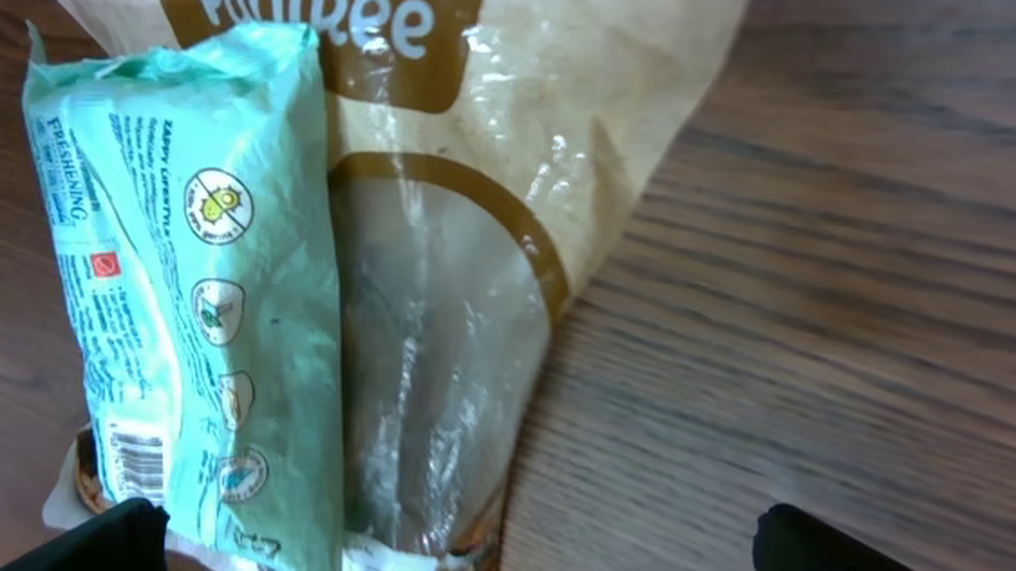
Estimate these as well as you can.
the green wipes packet at (178, 132) long side (inches) = 4.0
